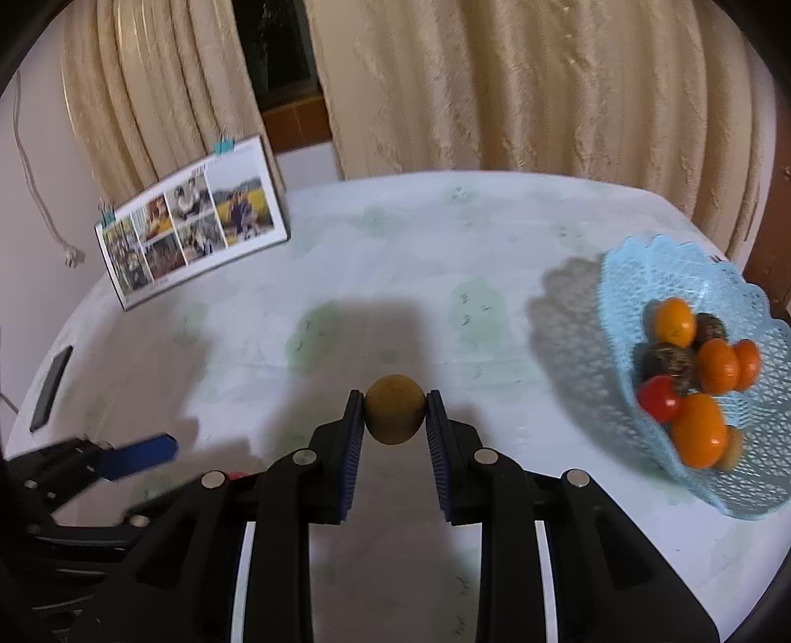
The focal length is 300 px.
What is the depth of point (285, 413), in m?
0.181
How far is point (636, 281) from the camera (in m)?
0.168
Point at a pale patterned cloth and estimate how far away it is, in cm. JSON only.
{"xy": [460, 68], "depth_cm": 44.4}
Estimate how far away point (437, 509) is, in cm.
12.7
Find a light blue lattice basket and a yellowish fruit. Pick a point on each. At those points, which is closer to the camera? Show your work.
Light blue lattice basket: at (638, 273), depth ≈ 16.8 cm
Yellowish fruit: at (394, 405), depth ≈ 11.3 cm
Depths: 11.3 < 16.8
Closer: yellowish fruit
